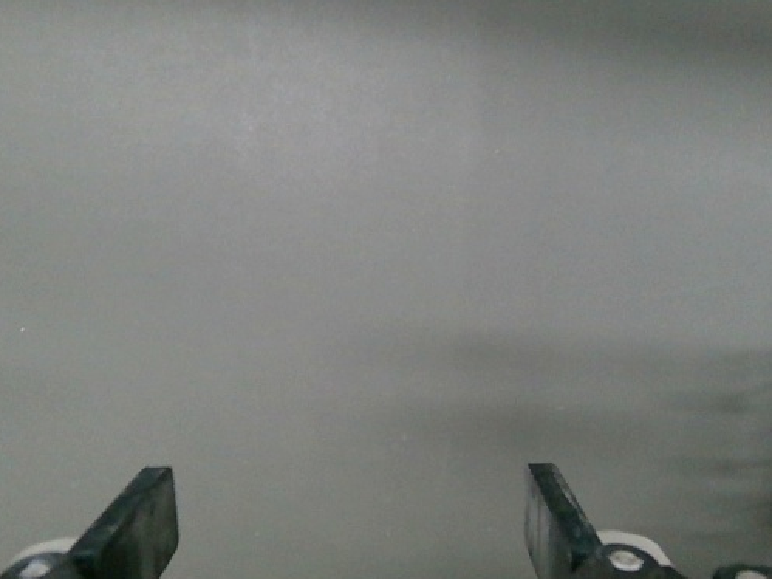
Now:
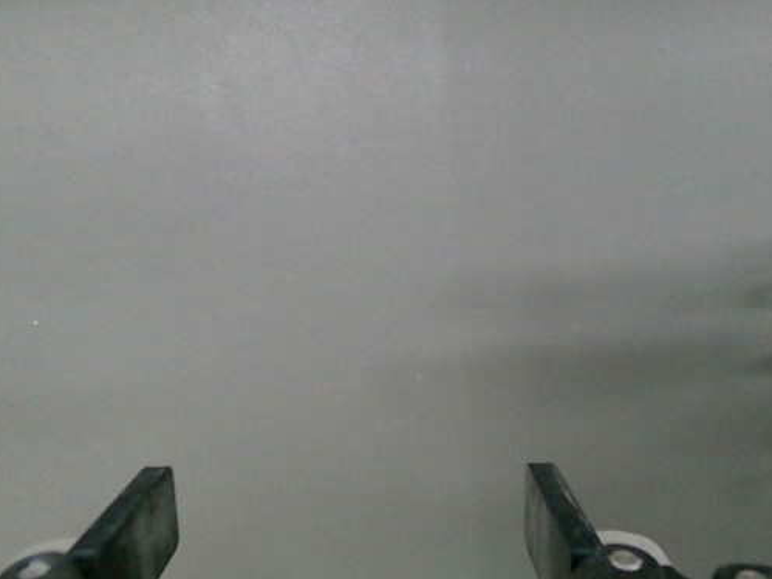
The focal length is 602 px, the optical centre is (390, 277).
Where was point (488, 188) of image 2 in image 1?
[498, 265]
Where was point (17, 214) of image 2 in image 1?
[27, 218]
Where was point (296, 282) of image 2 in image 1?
[299, 327]
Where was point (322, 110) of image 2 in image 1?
[353, 168]
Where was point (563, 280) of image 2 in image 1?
[556, 362]
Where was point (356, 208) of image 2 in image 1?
[370, 265]
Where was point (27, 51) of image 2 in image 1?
[71, 63]
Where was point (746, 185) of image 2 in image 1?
[732, 297]
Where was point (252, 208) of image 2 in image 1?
[269, 249]
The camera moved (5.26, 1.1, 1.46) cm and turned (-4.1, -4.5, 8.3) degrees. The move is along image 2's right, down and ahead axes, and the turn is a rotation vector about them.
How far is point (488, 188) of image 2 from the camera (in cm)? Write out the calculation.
Match in image 1: (498, 265)
Lens distortion: small
With the camera's turn undone = (498, 265) rotated by (4.1, 4.5, -8.3) degrees = (542, 202)
Disparity in x = 542 - 488 = 54 px
Pixels from centre = 542 - 390 = 152 px
Depth = (focal length × move right - pixels from centre × move ahead) / disparity = (602 × 5.26 - 152 × 1.46) / 54 = (3166.52 - 221.92) / 54 = 2944.6 / 54 = 54.5 cm
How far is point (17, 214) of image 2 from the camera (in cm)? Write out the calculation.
Match in image 1: (27, 218)
Lens distortion: small
With the camera's turn undone = (27, 218) rotated by (4.1, 4.5, -8.3) degrees = (79, 226)
Disparity in x = 79 - 17 = 62 px
Pixels from centre = 79 - 390 = -311 px
Depth = (focal length × move right - pixels from centre × move ahead) / disparity = (602 × 5.26 - (-311) × 1.46) / 62 = (3166.52 - (-454.06)) / 62 = 3620.58 / 62 = 58.4 cm
